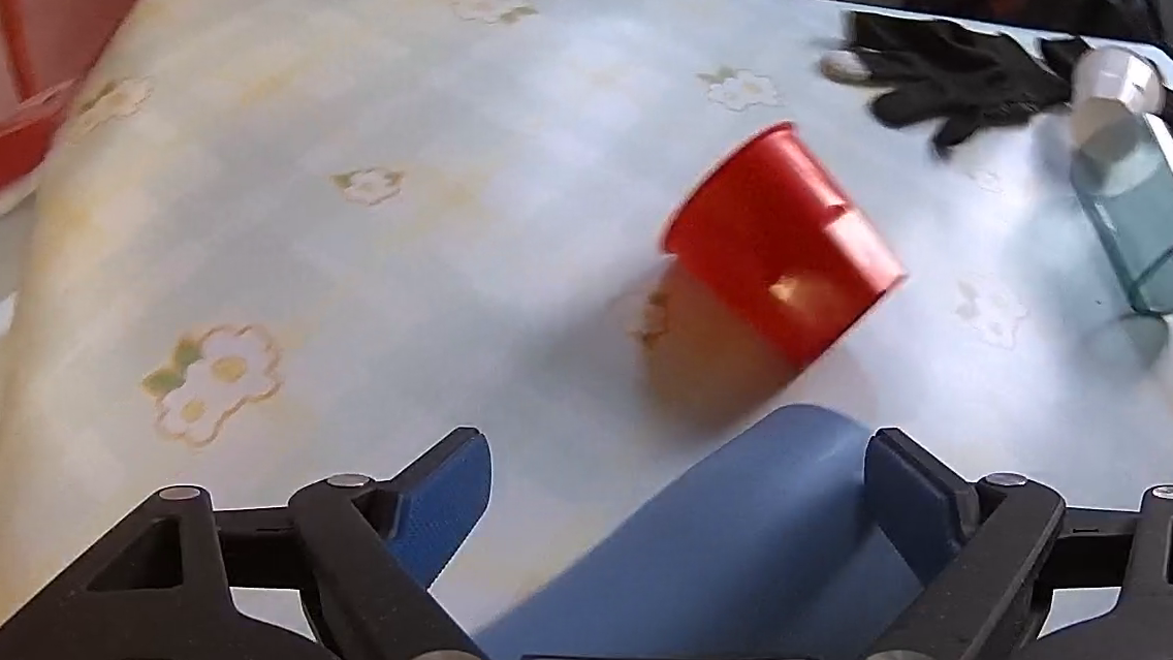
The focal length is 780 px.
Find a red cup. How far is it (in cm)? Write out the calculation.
Pixel: (770, 236)
Endpoints: (712, 170), (851, 323)
Size in pixels = √((851 − 712)² + (323 − 170)²) = 207 px
Actual size ≈ 6.6 cm
Distance = focal length × actual size / size in pixels = 780 × 6.6 / 207 = 24.9 cm
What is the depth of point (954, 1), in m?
1.38
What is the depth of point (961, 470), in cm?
25.7
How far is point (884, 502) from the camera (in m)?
0.13
